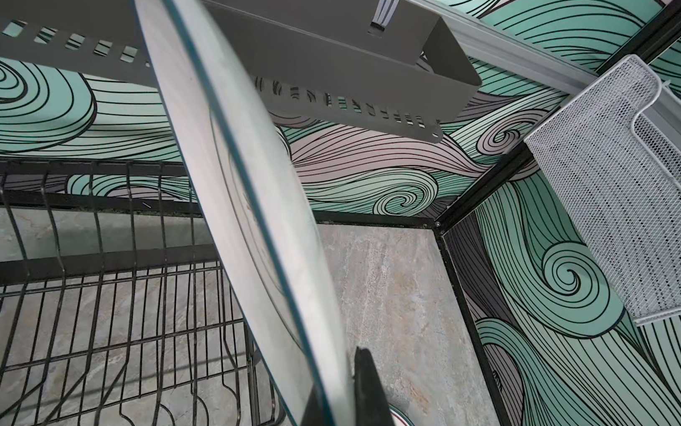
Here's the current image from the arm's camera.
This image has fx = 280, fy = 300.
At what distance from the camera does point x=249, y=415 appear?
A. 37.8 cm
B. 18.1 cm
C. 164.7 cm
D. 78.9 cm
A
